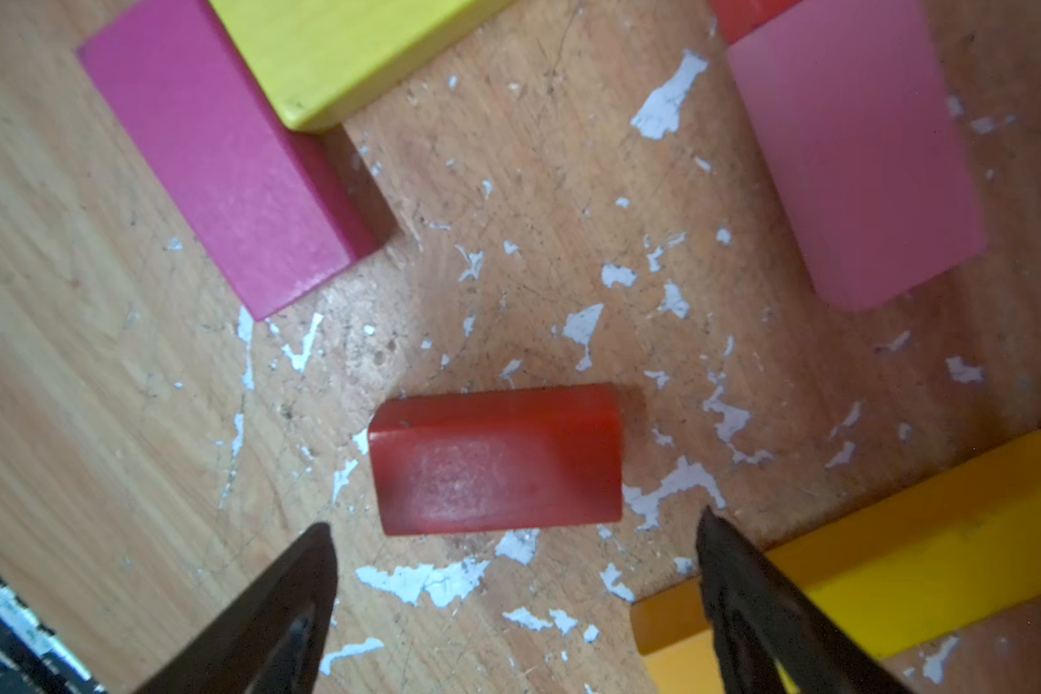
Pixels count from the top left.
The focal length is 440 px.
The estimated length of the loose dark red block is 0.060 m.
The loose dark red block lies at roughly 0.104 m from the camera.
